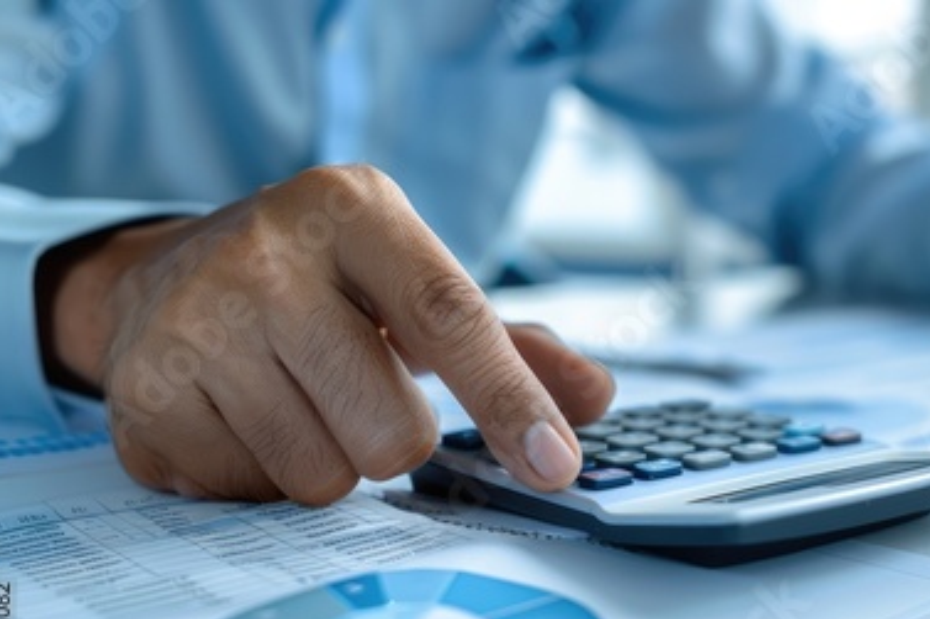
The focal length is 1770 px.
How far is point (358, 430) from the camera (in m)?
0.411
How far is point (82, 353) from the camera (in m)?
0.508
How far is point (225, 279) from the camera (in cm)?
42.1
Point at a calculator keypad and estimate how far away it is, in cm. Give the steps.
Pixel: (684, 440)
Endpoints: (447, 445), (857, 430)
Size in pixels = √((857 - 447)² + (445 - 430)²) = 410 px
Physical size ≈ 9.8 cm
Depth = focal length · physical size / size in pixels = 1770 · 9.8 / 410 = 42.3 cm
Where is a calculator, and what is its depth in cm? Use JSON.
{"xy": [721, 479], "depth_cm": 39.3}
